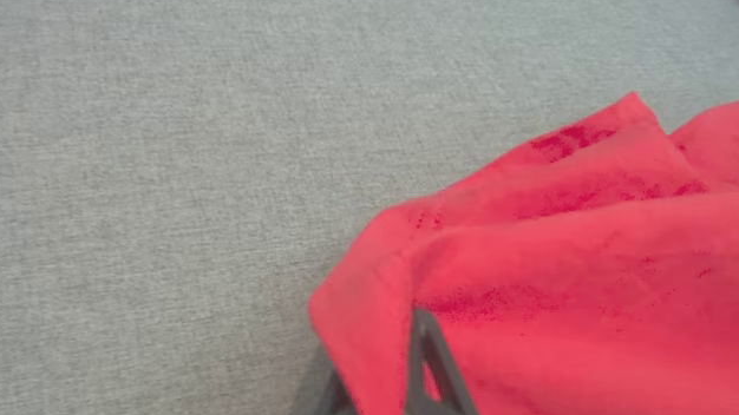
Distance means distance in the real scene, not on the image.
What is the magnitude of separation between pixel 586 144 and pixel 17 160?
19.5cm

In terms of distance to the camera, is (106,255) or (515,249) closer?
(515,249)

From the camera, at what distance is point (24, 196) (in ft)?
0.59

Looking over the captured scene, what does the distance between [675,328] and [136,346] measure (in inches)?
5.88

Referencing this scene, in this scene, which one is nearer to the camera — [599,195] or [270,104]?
[599,195]

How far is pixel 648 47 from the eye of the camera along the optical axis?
0.991 ft

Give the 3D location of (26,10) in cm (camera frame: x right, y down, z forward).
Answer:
(-12.7, -7.3, 22.6)

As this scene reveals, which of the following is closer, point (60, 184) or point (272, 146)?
point (60, 184)

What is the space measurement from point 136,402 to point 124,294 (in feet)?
0.10

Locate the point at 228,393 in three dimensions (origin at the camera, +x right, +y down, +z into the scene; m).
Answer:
(-0.039, 0.051, 0.161)

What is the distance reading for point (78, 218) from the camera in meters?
0.18

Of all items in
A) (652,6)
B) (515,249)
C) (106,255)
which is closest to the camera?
(515,249)

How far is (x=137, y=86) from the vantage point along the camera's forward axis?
0.700ft

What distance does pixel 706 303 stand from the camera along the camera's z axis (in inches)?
5.99

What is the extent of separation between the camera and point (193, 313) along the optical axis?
6.72 inches

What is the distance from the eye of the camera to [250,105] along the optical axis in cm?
21.8

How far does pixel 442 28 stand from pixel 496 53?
2.7 cm

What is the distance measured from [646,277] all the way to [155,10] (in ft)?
0.67

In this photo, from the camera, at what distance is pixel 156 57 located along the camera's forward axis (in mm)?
223

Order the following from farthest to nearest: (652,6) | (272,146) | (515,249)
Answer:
(652,6) → (272,146) → (515,249)

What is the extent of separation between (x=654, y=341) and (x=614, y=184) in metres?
0.05

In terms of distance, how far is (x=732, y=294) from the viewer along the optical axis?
15.1cm

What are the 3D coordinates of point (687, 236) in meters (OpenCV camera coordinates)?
(0.082, 0.007, 0.145)
